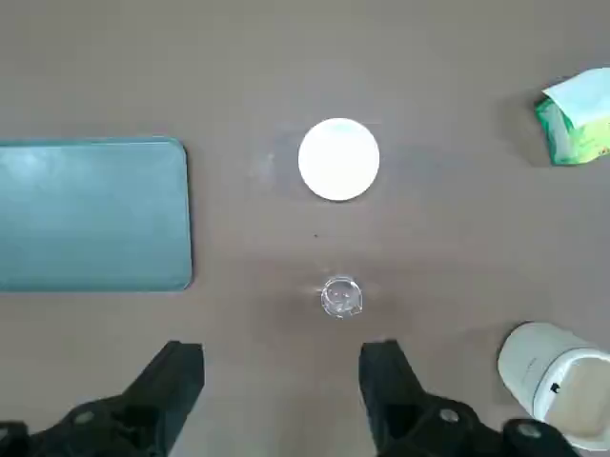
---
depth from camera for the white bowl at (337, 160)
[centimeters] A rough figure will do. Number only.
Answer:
58
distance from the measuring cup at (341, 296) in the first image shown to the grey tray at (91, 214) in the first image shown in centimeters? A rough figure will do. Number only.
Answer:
44
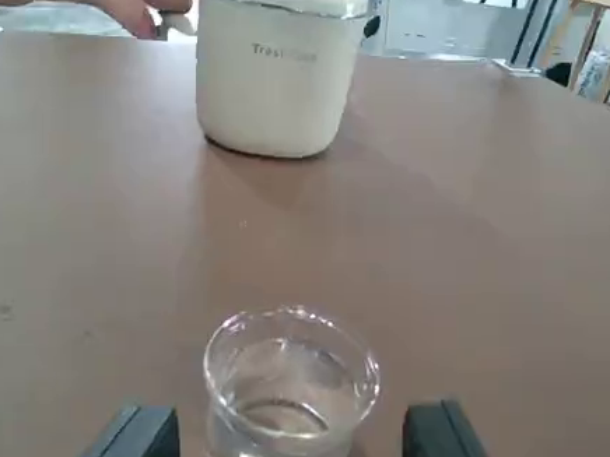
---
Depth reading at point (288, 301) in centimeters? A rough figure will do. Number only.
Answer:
32
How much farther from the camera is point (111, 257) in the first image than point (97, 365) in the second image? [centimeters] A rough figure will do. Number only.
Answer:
35
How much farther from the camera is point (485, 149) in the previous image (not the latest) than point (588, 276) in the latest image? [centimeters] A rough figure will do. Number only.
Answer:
19
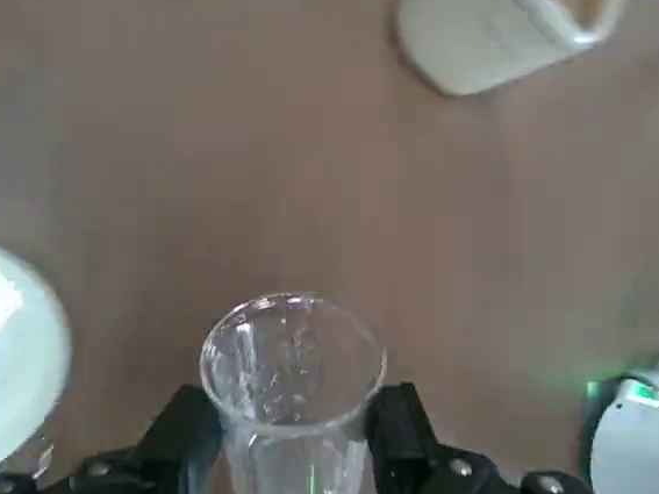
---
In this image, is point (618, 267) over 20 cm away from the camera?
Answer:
yes
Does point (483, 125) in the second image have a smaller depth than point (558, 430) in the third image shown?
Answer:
no
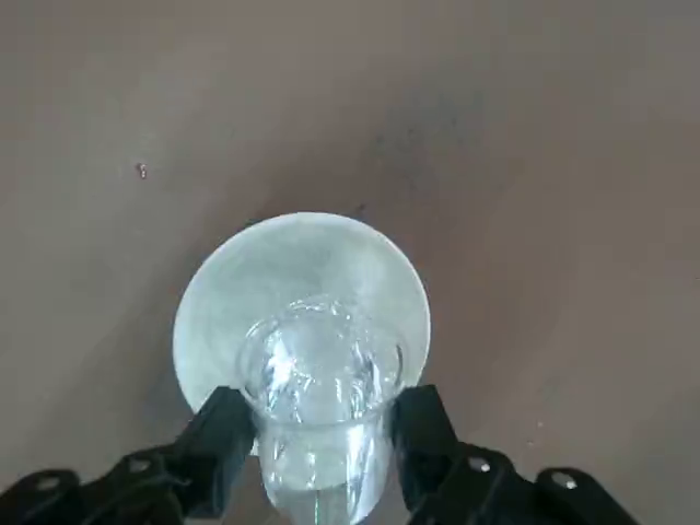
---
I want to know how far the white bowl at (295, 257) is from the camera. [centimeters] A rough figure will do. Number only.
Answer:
22
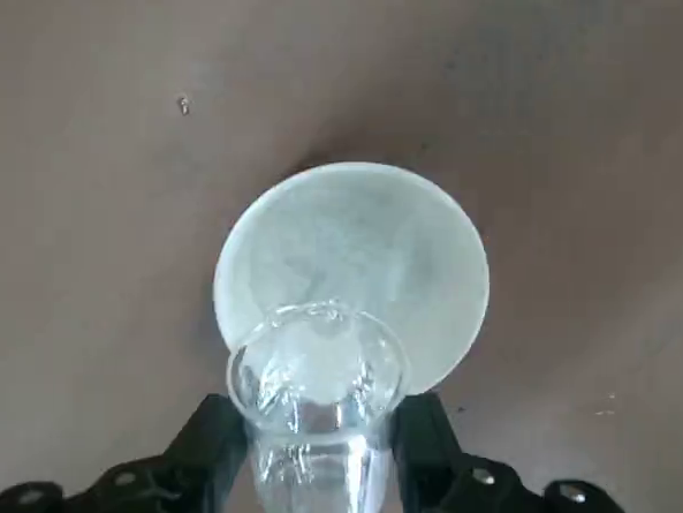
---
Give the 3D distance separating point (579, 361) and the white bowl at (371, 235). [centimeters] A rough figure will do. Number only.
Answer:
16
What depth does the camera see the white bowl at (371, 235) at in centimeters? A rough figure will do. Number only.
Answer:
22
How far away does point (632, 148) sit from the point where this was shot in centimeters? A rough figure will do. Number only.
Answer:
22
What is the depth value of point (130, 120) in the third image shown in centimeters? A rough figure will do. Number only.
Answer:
30
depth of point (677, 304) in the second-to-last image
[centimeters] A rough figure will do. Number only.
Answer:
31
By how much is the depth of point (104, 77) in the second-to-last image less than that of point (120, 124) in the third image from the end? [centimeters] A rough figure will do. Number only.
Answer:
10
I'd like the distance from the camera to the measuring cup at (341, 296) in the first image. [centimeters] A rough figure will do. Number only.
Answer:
61
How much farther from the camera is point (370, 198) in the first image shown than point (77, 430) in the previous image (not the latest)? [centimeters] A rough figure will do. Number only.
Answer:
37
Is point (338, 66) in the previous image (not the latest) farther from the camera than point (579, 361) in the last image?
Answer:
no
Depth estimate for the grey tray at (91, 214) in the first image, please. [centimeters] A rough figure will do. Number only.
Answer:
60
